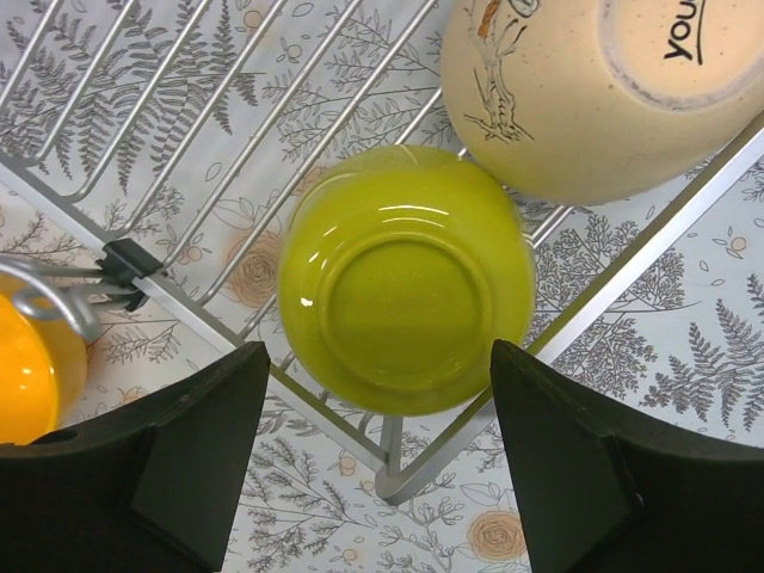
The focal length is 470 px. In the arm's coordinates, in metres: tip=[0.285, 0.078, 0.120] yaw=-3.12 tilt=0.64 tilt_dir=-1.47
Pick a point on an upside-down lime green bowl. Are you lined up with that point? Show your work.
Upside-down lime green bowl: pixel (406, 279)
Going straight down, the gripper lands at: (380, 340)
Offset right in the image ≈ 0.008 m
Offset up in the image ≈ 0.022 m
Image right, in the arm's axes = (cos(yaw), sin(yaw)) = (cos(-3.12), sin(-3.12)) = (-1.000, -0.022)
Image up, in the arm's axes = (-sin(yaw), cos(yaw)) = (0.022, -1.000)
Move = offset right × image right + offset up × image up = 0.008 × (-1.000, -0.022) + 0.022 × (0.022, -1.000) = (-0.008, -0.022) m
New position = tip + move = (0.285, 0.078) + (-0.008, -0.022) = (0.277, 0.056) m
Distance to move = √((-0.008)² + (-0.022)²) = 0.023 m
Lined up (within 0.02 m)? 0.023 ≥ 0.02, so no
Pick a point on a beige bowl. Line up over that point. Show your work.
Beige bowl: pixel (621, 84)
Going straight down, the gripper lands at: (380, 340)
Offset right in the image ≈ 0.067 m
Offset up in the image ≈ 0.079 m
Image right, in the arm's axes = (cos(yaw), sin(yaw)) = (cos(-3.12), sin(-3.12)) = (-1.000, -0.022)
Image up, in the arm's axes = (-sin(yaw), cos(yaw)) = (0.022, -1.000)
Move = offset right × image right + offset up × image up = 0.067 × (-1.000, -0.022) + 0.079 × (0.022, -1.000) = (-0.065, -0.080) m
New position = tip + move = (0.285, 0.078) + (-0.065, -0.080) = (0.220, -0.002) m
Distance to move = √((-0.065)² + (-0.080)²) = 0.103 m
Already lined up (within 0.02 m)? 0.103 ≥ 0.02, so no
